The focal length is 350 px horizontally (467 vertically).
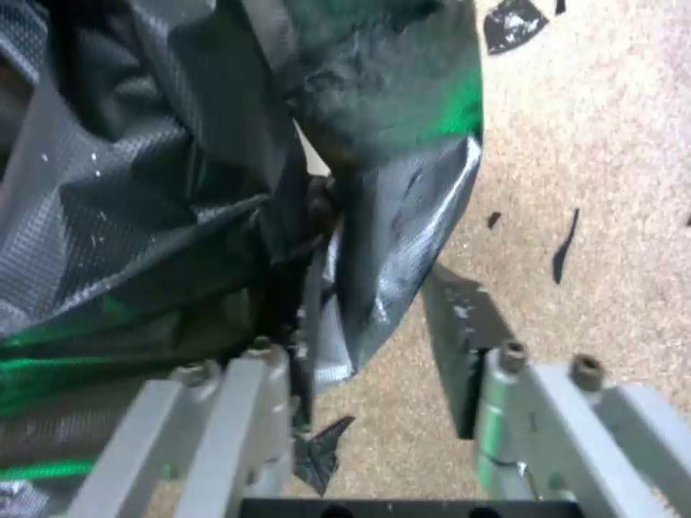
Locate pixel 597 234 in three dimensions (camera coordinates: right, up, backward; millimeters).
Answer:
(219, 16, -300)

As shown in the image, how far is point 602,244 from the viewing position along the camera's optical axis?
0.975ft

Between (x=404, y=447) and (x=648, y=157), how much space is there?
288 mm

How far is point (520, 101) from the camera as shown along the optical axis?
34.7cm

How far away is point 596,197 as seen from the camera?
1.006 ft

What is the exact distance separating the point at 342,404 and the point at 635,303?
260mm

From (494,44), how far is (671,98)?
160 mm

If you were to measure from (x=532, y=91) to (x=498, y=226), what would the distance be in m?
0.114

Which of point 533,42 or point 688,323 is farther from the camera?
point 533,42

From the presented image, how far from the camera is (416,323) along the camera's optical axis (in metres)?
0.332

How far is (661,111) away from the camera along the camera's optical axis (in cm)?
30.7

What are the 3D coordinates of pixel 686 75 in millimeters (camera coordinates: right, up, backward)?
(305, 124, -309)

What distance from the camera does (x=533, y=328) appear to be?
299mm

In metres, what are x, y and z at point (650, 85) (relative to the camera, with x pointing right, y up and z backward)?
(0.279, 0.119, -0.315)

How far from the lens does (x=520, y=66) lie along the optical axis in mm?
356

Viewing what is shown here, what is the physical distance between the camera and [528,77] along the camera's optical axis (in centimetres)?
35.0

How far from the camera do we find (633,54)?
32.6cm

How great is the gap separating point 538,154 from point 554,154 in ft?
0.046

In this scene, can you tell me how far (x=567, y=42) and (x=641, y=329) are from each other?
0.219 metres
